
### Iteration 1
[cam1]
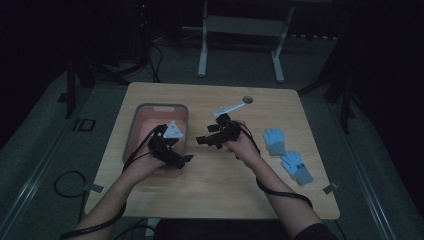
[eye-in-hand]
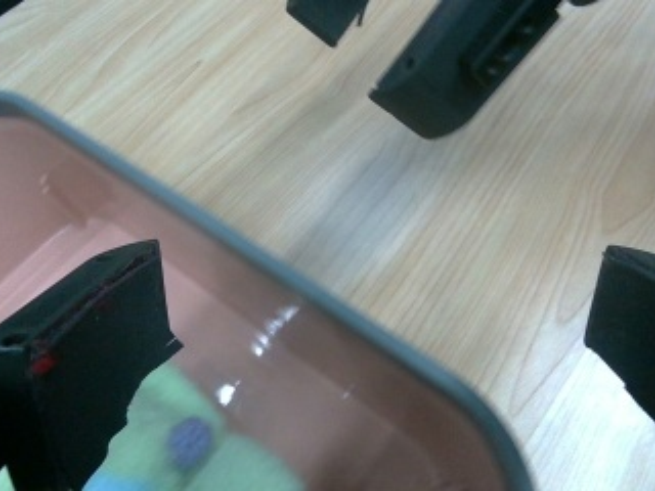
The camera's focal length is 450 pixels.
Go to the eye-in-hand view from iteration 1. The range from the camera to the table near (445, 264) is 9 inches.

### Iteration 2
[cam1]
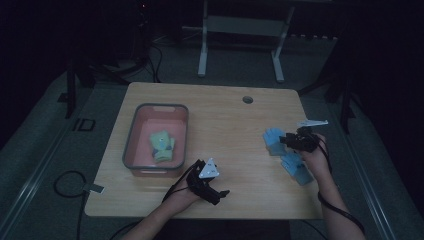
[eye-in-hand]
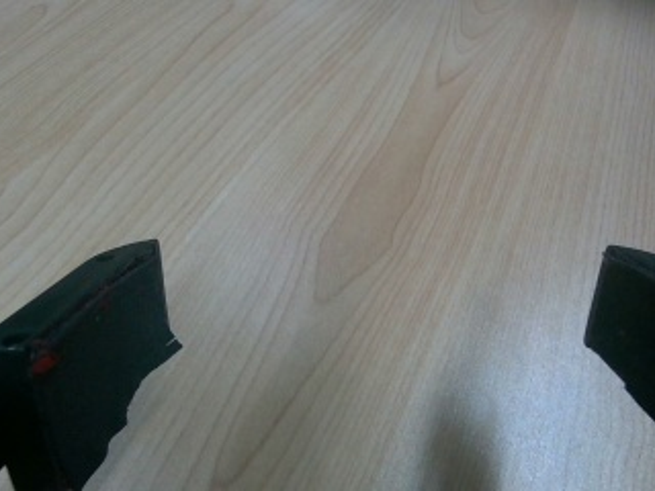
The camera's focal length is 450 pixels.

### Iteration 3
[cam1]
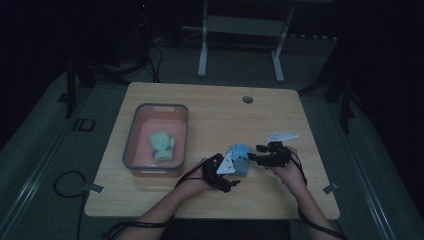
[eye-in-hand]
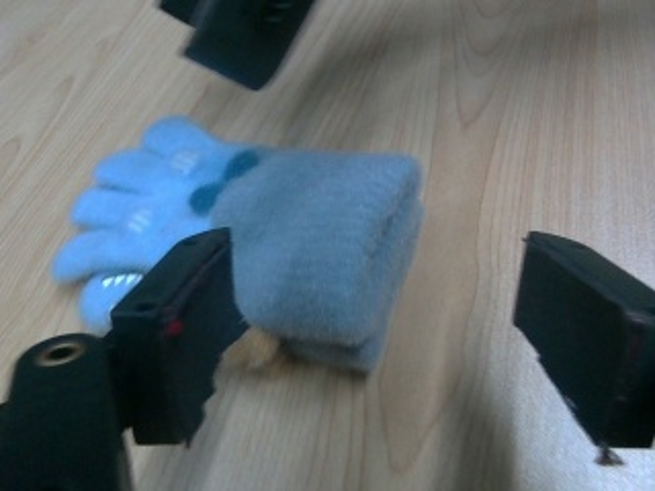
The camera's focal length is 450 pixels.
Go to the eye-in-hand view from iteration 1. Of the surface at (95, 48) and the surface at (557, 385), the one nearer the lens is the surface at (557, 385).
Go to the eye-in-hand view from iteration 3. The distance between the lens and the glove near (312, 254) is 4 inches.
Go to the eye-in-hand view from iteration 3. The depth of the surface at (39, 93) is 10 inches.
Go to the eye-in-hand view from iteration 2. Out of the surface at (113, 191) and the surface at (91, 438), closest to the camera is the surface at (91, 438).
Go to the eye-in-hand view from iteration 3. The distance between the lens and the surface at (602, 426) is 3 inches.
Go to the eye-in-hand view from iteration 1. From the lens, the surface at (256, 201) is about 10 inches away.
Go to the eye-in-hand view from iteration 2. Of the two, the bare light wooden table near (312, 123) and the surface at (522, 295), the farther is the bare light wooden table near (312, 123).
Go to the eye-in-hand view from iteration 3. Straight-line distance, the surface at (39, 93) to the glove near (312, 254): 9 inches.
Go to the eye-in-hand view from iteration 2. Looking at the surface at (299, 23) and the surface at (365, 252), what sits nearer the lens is the surface at (365, 252).
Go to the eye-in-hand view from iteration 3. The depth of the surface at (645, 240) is 5 inches.
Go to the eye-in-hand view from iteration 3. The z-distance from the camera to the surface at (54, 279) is 7 inches.
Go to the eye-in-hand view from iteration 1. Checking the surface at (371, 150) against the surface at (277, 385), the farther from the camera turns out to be the surface at (371, 150).
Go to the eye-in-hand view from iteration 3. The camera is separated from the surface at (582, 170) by 6 inches.
